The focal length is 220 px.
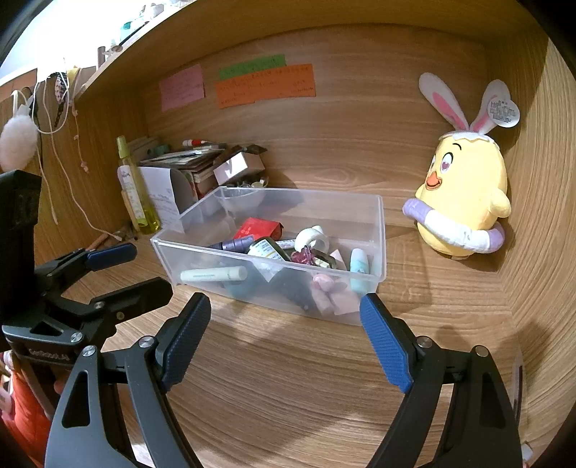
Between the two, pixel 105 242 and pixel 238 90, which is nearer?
pixel 238 90

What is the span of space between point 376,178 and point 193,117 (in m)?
0.419

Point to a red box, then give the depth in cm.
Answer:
(261,228), 32.5 cm

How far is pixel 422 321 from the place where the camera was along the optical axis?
0.628 feet

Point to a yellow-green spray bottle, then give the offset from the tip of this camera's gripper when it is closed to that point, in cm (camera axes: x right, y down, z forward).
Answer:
(135, 191), offset (-29.9, -13.4, 23.9)

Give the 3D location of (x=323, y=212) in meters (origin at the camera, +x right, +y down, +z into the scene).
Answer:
(0.058, -0.040, 0.318)

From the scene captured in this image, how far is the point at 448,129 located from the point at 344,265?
29.7 centimetres

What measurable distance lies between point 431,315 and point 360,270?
0.101m

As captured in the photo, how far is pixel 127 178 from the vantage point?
0.351 metres

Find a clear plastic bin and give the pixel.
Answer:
[379, 230]

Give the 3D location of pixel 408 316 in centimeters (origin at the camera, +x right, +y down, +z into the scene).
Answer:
(13.3, 8.3, 20.1)

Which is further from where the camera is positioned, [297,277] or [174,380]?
[297,277]

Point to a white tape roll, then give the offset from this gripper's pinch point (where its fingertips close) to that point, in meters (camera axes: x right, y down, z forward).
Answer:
(311, 237), offset (0.031, -0.039, 0.132)

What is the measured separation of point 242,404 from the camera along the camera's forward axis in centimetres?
14.8

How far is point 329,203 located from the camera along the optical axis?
12.11 inches

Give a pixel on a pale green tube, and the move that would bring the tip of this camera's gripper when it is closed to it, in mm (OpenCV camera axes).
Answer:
[214,274], offset (-77, 2, 106)

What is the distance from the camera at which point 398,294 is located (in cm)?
22.9

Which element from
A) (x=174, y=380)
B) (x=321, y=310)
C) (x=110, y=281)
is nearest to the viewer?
(x=174, y=380)

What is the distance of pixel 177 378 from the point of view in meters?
0.065

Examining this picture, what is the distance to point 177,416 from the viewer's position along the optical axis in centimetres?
13.3

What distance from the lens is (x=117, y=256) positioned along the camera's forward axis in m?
0.171

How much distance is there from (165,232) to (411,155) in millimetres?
402
